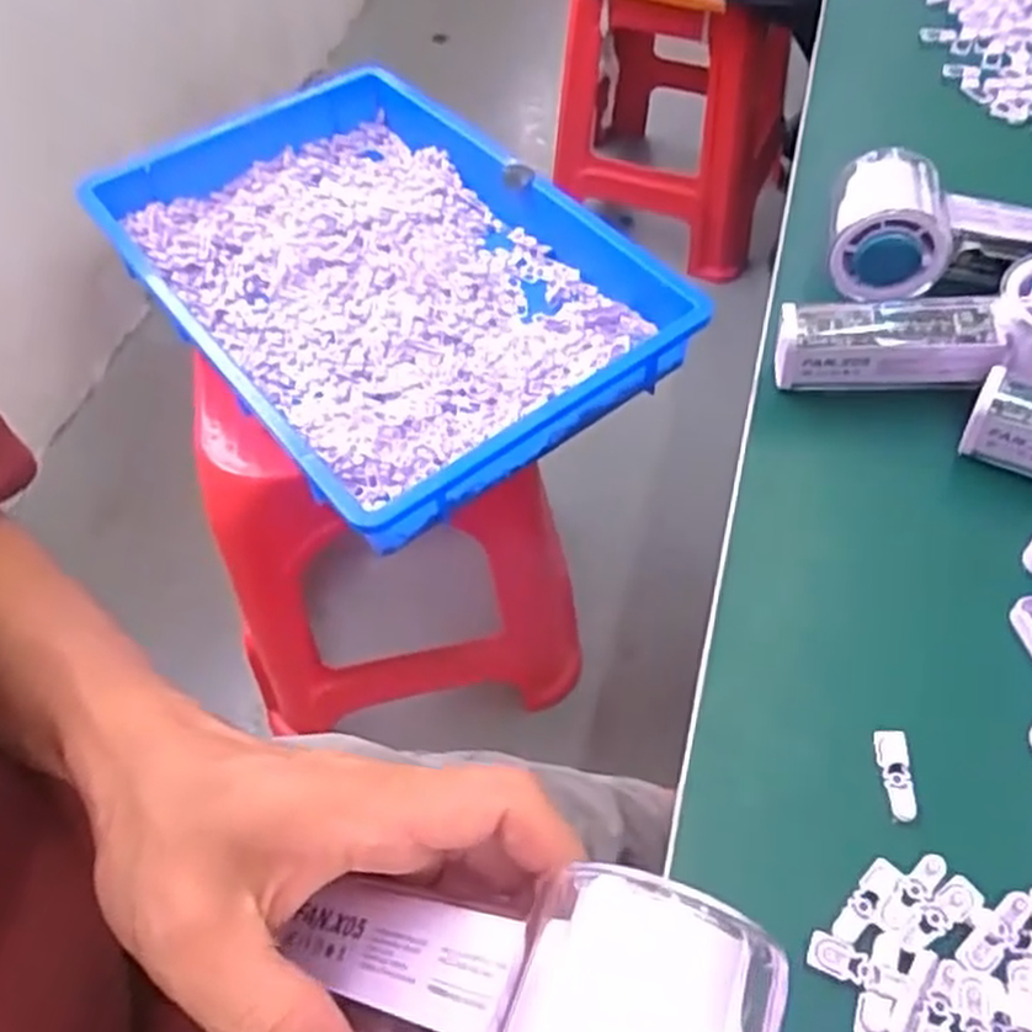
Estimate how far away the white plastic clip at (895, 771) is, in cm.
34.0
